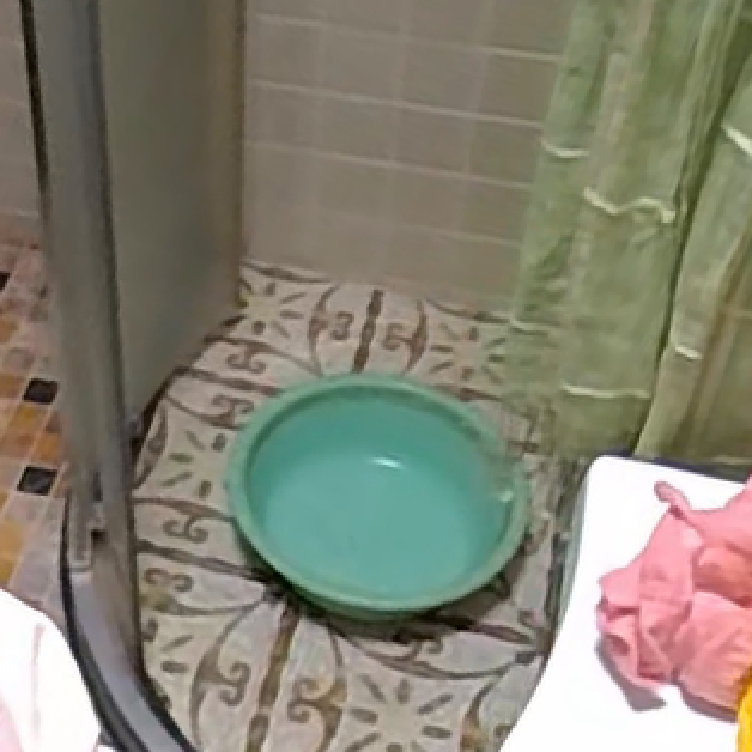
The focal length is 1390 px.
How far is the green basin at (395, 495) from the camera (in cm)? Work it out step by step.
Edges: (226, 495), (527, 495)
Physical size ~ 38.1 cm
Apparent size = 527 - 226 = 301 px
Distance = focal length * physical size / apparent size = 1390 * 38.1 / 301 = 175.9 cm
